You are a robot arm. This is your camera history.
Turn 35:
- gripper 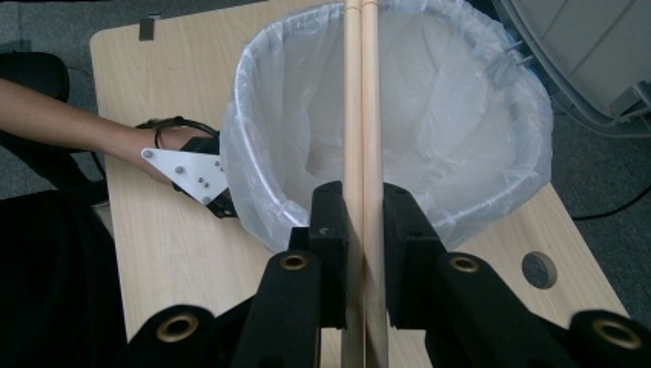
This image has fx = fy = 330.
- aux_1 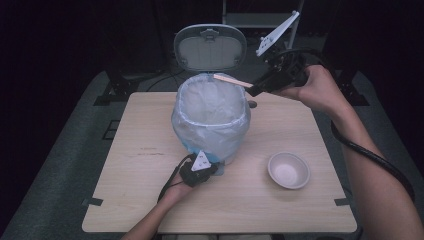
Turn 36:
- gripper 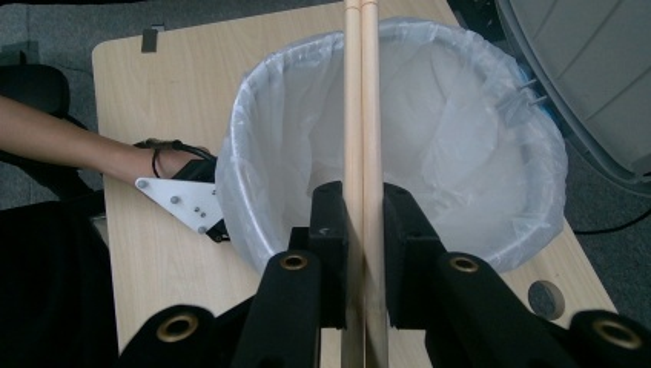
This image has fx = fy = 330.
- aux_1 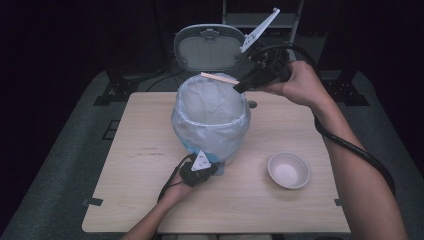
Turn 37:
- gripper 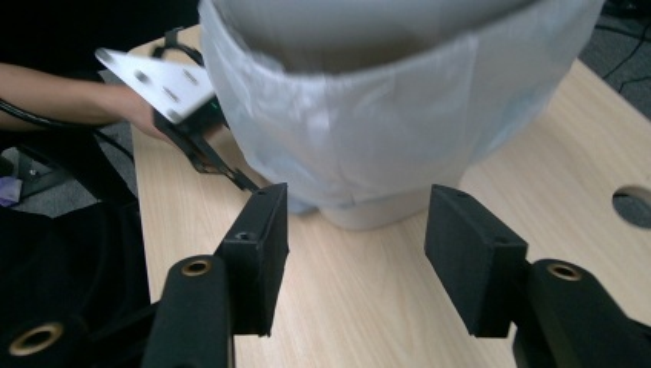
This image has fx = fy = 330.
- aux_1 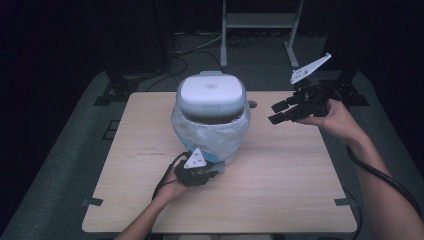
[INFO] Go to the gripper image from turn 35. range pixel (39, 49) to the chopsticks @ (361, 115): 166 cm
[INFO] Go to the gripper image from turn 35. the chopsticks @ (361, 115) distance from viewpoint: 11 cm
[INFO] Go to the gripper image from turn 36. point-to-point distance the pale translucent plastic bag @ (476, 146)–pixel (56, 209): 60 cm
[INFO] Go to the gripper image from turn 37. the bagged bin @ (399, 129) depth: 17 cm
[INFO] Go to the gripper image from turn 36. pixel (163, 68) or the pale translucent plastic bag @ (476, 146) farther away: pixel (163, 68)
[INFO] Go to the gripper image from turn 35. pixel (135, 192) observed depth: 44 cm
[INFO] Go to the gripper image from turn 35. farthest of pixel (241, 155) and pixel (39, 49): pixel (39, 49)
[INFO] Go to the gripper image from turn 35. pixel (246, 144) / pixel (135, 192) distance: 31 cm
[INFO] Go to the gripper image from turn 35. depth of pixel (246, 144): 21 cm
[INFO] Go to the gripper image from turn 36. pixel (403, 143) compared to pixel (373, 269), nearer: pixel (373, 269)
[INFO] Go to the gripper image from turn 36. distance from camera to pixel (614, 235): 119 cm
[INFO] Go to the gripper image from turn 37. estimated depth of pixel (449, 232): 9 cm
